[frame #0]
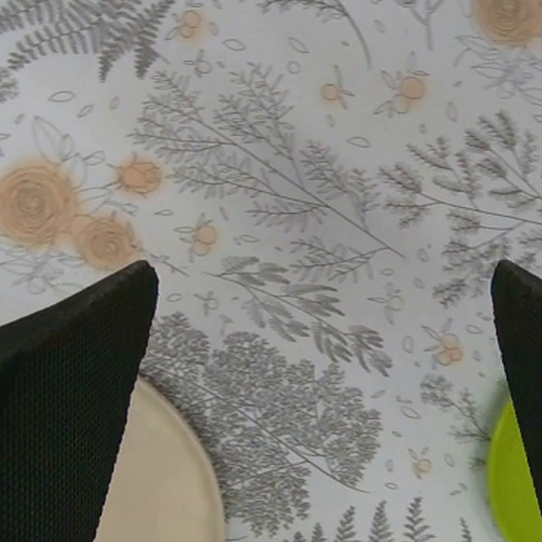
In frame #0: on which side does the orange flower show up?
Left
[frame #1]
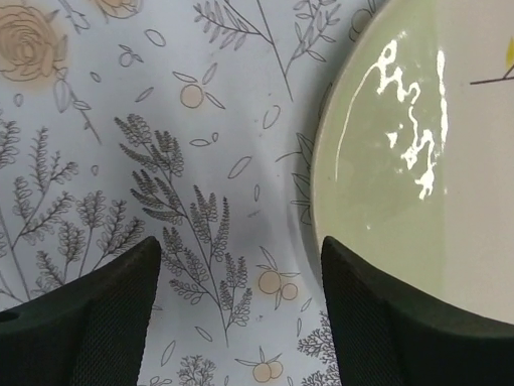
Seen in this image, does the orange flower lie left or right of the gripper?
Left
